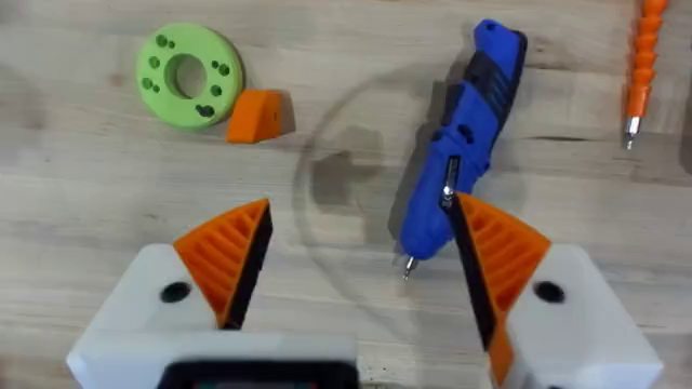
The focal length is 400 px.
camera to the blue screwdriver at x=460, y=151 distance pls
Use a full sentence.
The blue screwdriver at x=460, y=151 appears at a camera distance of 12.6 in.
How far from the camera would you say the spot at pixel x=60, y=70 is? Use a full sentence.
The distance between the lens and the spot at pixel x=60, y=70 is 14.4 in.
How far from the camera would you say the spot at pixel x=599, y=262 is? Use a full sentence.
The camera is separated from the spot at pixel x=599, y=262 by 14.9 in.
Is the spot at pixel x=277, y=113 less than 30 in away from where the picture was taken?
Yes
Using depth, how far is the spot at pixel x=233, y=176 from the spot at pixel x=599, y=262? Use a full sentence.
The spot at pixel x=233, y=176 and the spot at pixel x=599, y=262 sit about 14.2 in from each other.
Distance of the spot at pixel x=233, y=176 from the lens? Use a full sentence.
Looking through the camera, the spot at pixel x=233, y=176 is about 14.9 in away.
